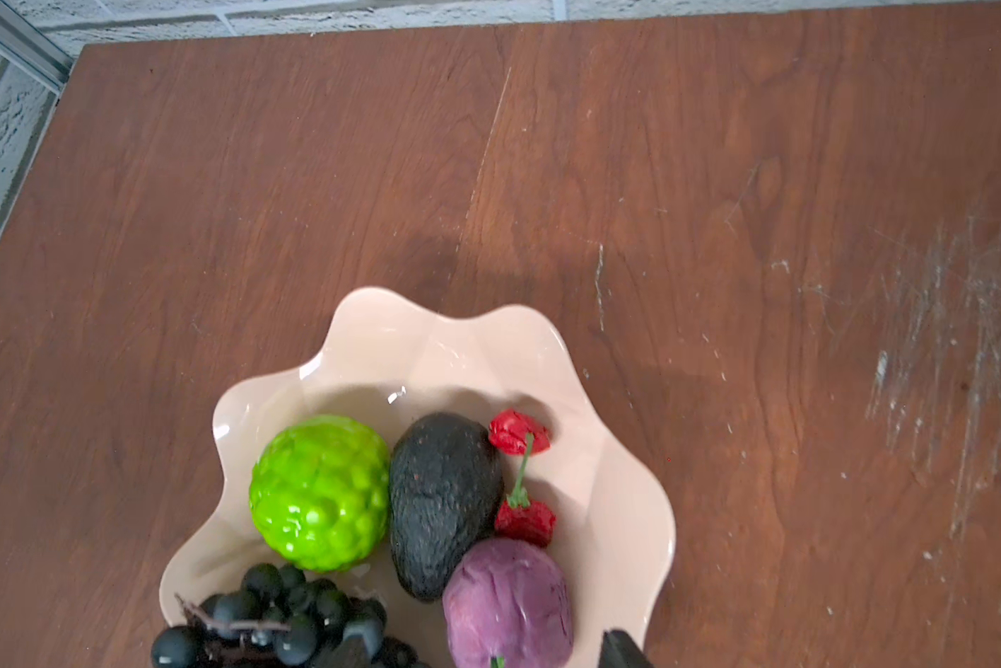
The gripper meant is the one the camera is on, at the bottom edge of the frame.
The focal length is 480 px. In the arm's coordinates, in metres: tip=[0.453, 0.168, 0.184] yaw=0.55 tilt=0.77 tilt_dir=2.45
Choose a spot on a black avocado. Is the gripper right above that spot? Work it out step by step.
Black avocado: at (442, 502)
Where the gripper would land: (568, 579)
Error right in the image: about -0.056 m
Error up in the image: about 0.032 m
Image right, in the arm's axes = (cos(yaw), sin(yaw)) = (cos(0.55), sin(0.55)) = (0.853, 0.523)
Image up, in the arm's axes = (-sin(yaw), cos(yaw)) = (-0.523, 0.853)
Move = error right * image right + error up * image up = -0.056 * (0.853, 0.523) + 0.032 * (-0.523, 0.853) = (-0.065, -0.002) m
Target = tip + move = (0.453, 0.168) + (-0.065, -0.002) = (0.388, 0.166) m
Distance to move = sqrt((-0.065)^2 + (-0.002)^2) = 0.065 m
Lined up (within 0.02 m)? 0.065 >= 0.02, so no
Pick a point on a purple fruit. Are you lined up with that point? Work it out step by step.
Purple fruit: at (506, 612)
Where the gripper would land: (568, 579)
Error right in the image: about -0.021 m
Error up in the image: about -0.009 m
Image right, in the arm's axes = (cos(yaw), sin(yaw)) = (cos(0.55), sin(0.55)) = (0.853, 0.523)
Image up, in the arm's axes = (-sin(yaw), cos(yaw)) = (-0.523, 0.853)
Move = error right * image right + error up * image up = -0.021 * (0.853, 0.523) + (-0.009) * (-0.523, 0.853) = (-0.013, -0.019) m
Target = tip + move = (0.453, 0.168) + (-0.013, -0.019) = (0.440, 0.149) m
Distance to move = sqrt((-0.013)^2 + (-0.019)^2) = 0.023 m
Lined up (within 0.02 m)? 0.023 >= 0.02, so no
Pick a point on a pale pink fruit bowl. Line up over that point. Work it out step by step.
Pale pink fruit bowl: at (421, 318)
Where the gripper would land: (568, 579)
Error right in the image: about -0.070 m
Error up in the image: about 0.121 m
Image right, in the arm's axes = (cos(yaw), sin(yaw)) = (cos(0.55), sin(0.55)) = (0.853, 0.523)
Image up, in the arm's axes = (-sin(yaw), cos(yaw)) = (-0.523, 0.853)
Move = error right * image right + error up * image up = -0.070 * (0.853, 0.523) + 0.121 * (-0.523, 0.853) = (-0.123, 0.067) m
Target = tip + move = (0.453, 0.168) + (-0.123, 0.067) = (0.330, 0.235) m
Distance to move = sqrt((-0.123)^2 + 0.067^2) = 0.140 m
Lined up to begin with (within 0.02 m)? 0.140 >= 0.02, so no
